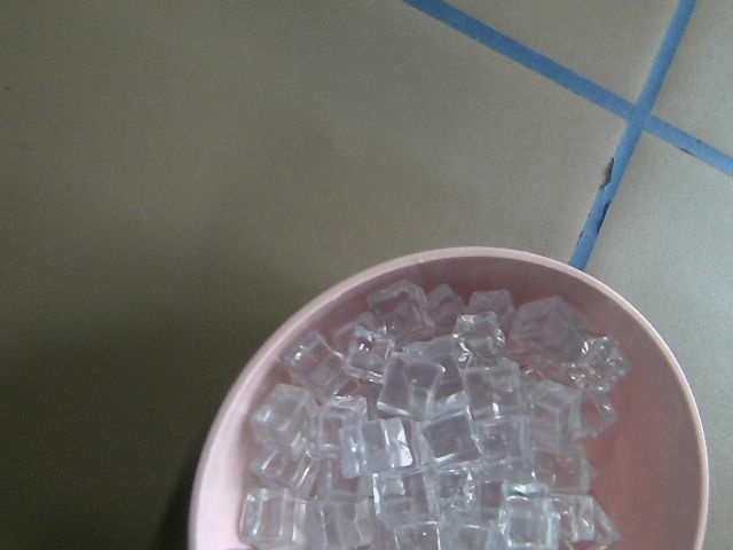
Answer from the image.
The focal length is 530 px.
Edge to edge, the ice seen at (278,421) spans 0.02 m.
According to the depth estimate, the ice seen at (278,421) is 0.23 m from the camera.
